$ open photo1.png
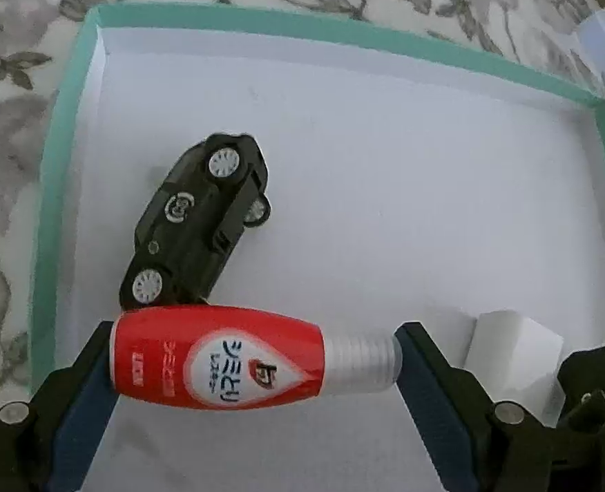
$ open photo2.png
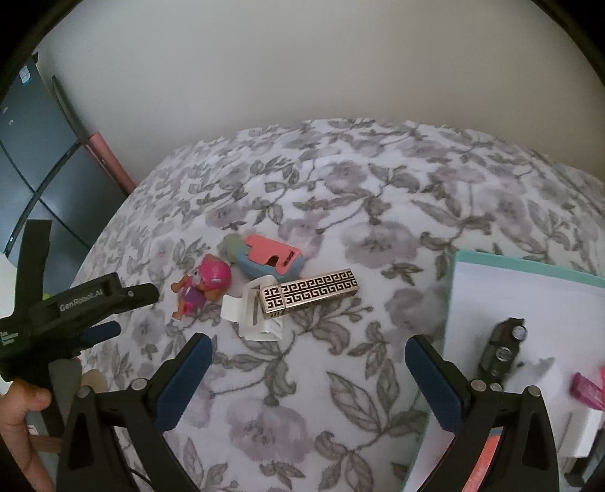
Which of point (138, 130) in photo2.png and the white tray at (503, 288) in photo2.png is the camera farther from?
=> Given point (138, 130) in photo2.png and the white tray at (503, 288) in photo2.png, the farther one from the lens is point (138, 130) in photo2.png.
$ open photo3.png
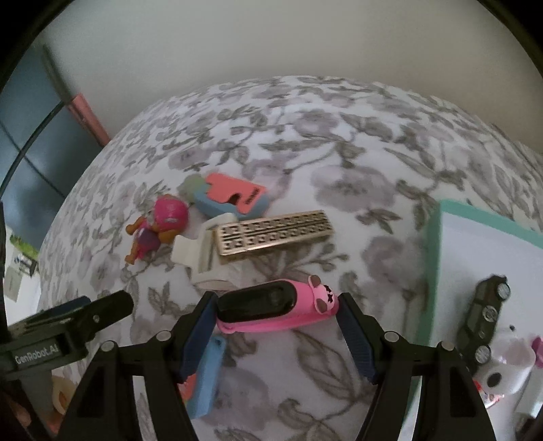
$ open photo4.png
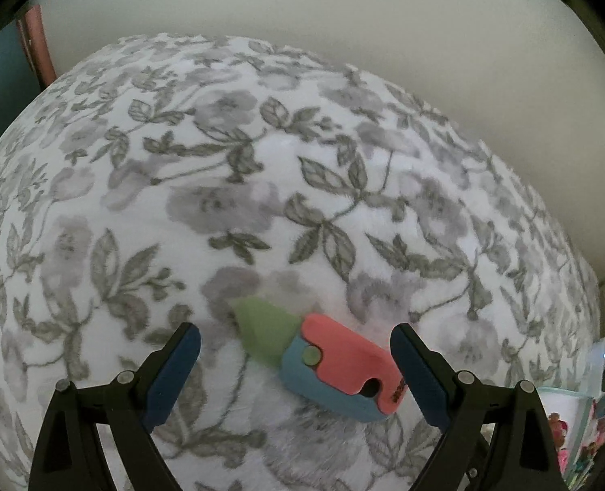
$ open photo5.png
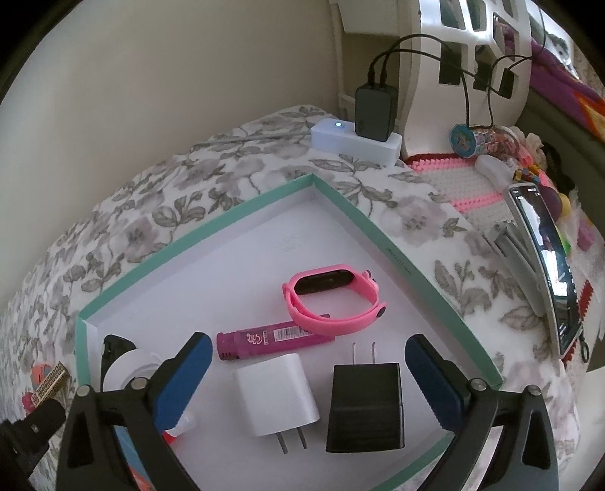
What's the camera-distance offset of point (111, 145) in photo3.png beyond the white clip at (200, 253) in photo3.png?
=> Subtracting the depth of the white clip at (200, 253) in photo3.png from that of point (111, 145) in photo3.png gives 32.7 cm.
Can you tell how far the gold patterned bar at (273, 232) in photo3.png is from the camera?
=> The z-distance from the camera to the gold patterned bar at (273, 232) in photo3.png is 13.3 cm.
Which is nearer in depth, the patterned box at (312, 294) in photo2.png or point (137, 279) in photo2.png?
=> The nearer to the camera, of the patterned box at (312, 294) in photo2.png and point (137, 279) in photo2.png, is the patterned box at (312, 294) in photo2.png.
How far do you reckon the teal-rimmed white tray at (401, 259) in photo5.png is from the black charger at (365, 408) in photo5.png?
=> Straight-line distance, the teal-rimmed white tray at (401, 259) in photo5.png to the black charger at (365, 408) in photo5.png: 10.1 cm.
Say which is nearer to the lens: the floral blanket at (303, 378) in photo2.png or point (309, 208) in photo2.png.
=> Between the floral blanket at (303, 378) in photo2.png and point (309, 208) in photo2.png, the one more in the foreground is the floral blanket at (303, 378) in photo2.png.
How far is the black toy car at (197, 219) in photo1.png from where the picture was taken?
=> The depth of the black toy car at (197, 219) in photo1.png is 12.3 cm.
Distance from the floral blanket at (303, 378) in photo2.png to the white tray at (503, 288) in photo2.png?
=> The 3D distance between the white tray at (503, 288) in photo2.png and the floral blanket at (303, 378) in photo2.png comes to 19.0 cm.
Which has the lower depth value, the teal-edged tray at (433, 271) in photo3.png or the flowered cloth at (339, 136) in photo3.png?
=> Looking at the teal-edged tray at (433, 271) in photo3.png and the flowered cloth at (339, 136) in photo3.png, the camera sits closer to the teal-edged tray.
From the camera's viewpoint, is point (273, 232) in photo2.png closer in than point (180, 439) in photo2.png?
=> No
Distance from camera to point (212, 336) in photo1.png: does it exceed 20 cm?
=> No
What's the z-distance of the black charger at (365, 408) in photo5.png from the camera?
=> The camera sees the black charger at (365, 408) in photo5.png at a depth of 10.2 cm.
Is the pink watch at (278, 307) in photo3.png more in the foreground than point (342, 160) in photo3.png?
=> Yes
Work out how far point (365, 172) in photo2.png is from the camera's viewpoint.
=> The camera sees point (365, 172) in photo2.png at a depth of 27.6 cm.
